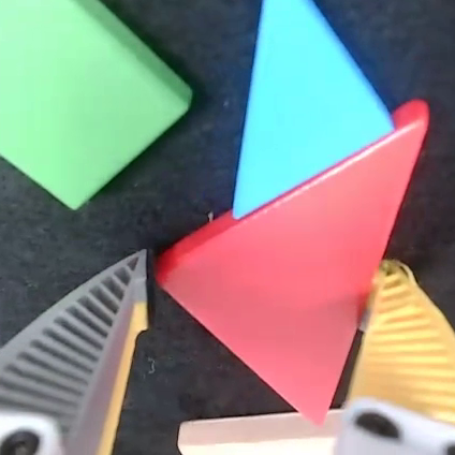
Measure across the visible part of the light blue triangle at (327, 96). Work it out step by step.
Real size ≈ 2.2 cm
Edges: (250, 85), (384, 104)
Size in the image = √((384 − 250)² + (104 − 85)²) = 135 px
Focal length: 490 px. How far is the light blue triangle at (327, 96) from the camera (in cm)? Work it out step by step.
Depth = focal length × real size ÷ size in the image = 490 × 2.2 ÷ 135 = 8.0 cm
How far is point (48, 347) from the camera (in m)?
0.091
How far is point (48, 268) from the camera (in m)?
0.123
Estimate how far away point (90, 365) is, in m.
0.088
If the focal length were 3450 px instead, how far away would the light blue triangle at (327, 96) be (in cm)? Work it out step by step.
Depth = focal length × real size ÷ size in the image = 3450 × 2.2 ÷ 135 = 56.2 cm
